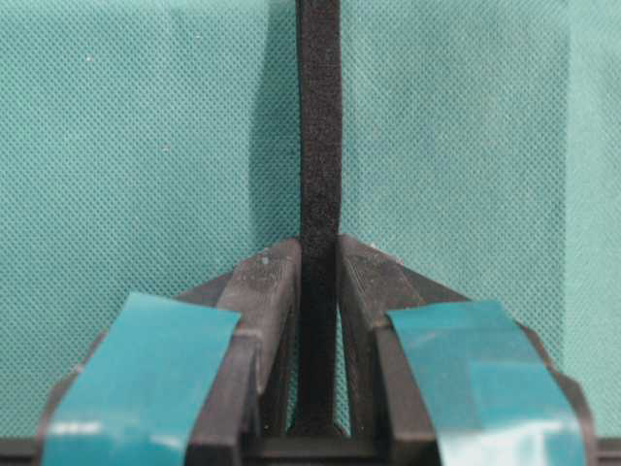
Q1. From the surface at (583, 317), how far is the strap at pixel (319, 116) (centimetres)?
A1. 7.8

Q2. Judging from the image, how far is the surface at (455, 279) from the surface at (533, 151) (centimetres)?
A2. 3.6

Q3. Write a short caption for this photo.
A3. Gripper fingers around a dark strip

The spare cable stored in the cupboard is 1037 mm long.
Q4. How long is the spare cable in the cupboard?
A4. 1037 mm

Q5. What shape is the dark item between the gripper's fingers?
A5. It is a long, narrow, mostly straight strip.

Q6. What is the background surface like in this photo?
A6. It is a green, finely textured surface that looks like fabric.

